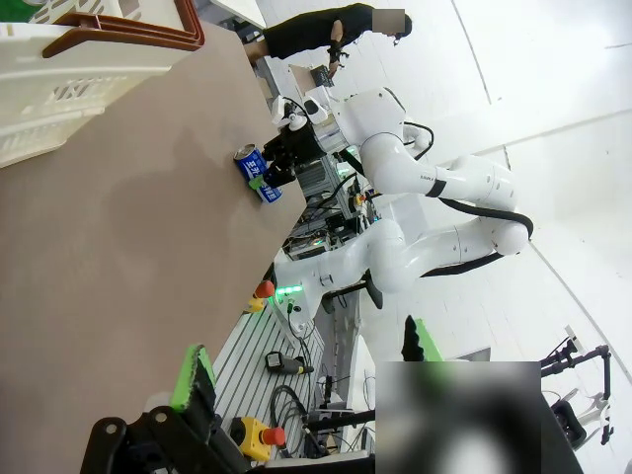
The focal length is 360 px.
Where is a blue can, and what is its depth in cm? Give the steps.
Location: (249, 158)
Edge pixels: (243, 147), (271, 202)
Apparent size = sqrt((271 - 243)^2 + (202 - 147)^2) = 62 px
Actual size ≈ 13.5 cm
Distance from the camera = focal length * actual size / apparent size = 360 * 13.5 / 62 = 78.4 cm
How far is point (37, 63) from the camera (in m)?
0.124
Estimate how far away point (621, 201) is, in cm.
379.6
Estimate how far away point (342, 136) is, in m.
0.689
